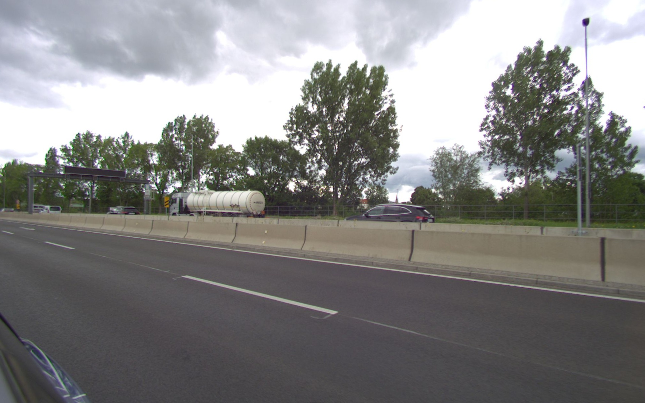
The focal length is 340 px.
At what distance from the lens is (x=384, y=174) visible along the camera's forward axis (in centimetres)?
3911

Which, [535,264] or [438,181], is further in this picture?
[438,181]

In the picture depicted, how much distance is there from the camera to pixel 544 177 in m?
29.8

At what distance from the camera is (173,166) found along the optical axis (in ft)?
216

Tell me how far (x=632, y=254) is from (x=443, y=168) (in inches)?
1234

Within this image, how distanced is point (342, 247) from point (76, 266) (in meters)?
6.77

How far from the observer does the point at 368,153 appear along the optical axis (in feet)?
118

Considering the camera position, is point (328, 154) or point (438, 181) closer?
point (438, 181)

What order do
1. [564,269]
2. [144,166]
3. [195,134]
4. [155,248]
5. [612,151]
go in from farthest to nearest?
[144,166]
[195,134]
[612,151]
[155,248]
[564,269]

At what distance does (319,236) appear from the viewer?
990 cm

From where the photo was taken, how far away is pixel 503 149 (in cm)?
2979

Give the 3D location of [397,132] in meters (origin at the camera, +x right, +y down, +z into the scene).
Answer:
(8.68, -7.15, 36.18)

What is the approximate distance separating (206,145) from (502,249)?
52321mm

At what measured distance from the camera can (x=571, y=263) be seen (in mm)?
6035

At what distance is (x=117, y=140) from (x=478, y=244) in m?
82.0

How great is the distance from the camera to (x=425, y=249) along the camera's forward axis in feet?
25.6

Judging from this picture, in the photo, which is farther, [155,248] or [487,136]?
[487,136]

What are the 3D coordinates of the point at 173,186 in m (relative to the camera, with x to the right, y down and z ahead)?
(-27.85, -2.69, 64.93)

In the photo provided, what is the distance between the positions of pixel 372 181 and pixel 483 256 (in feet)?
114

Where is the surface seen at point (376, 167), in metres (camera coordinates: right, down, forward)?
(6.32, -3.41, 35.79)

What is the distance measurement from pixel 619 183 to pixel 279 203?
36949 mm

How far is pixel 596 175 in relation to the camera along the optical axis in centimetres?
2767

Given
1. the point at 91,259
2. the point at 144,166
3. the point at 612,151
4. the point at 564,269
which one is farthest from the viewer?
the point at 144,166
